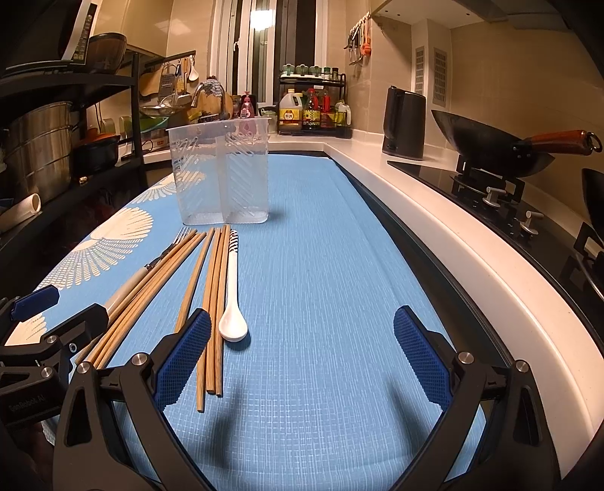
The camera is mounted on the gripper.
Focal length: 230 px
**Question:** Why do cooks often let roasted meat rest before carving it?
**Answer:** Resting helps the meat hold on to its juices when it is cut.

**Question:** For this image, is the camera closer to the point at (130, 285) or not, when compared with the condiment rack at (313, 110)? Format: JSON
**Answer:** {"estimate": true}

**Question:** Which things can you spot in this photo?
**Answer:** I can see chopsticks, a white spoon, a fork, a clear plastic container, a black kettle, a wok, a stove, bottles and some pots.

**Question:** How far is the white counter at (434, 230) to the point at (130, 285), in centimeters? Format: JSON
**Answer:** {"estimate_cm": 35.3}

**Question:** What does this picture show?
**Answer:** It shows a kitchen seen from behind a gripper, with utensils and a clear plastic container laid out on a blue covered surface.

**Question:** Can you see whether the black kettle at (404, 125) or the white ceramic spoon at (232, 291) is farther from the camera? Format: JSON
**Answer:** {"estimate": "black kettle"}

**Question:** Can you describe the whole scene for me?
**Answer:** This is a kitchen with a blue covering in the middle, where chopsticks, a white spoon and a fork lie in front of a clear plastic container. A white counter on the right holds a black kettle and a stove with a wok on it, while pots sit on a black rack on the left. Bottles stand on a small rack near the window, and dark gripper parts with blue pads show in the foreground.

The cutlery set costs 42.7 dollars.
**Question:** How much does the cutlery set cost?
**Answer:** The cutlery set costs 42.7 dollars.

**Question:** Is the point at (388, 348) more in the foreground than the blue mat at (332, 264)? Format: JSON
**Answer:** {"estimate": true}

